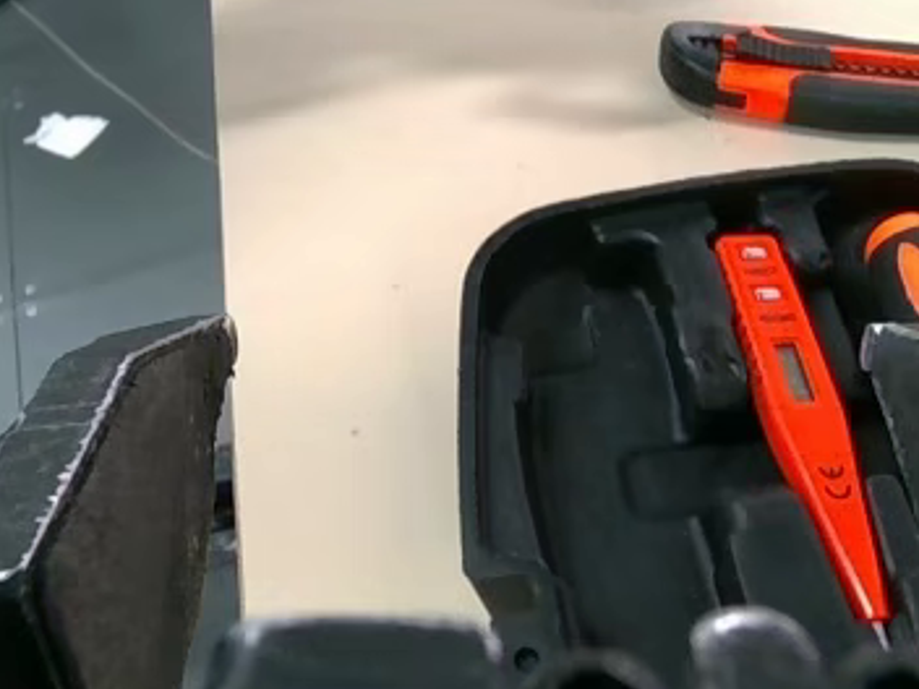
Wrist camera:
the slim orange tester screwdriver at (800, 392) width estimate (centimeters) = 1.8
camera depth of the slim orange tester screwdriver at (800, 392) (centimeters) = 23.4
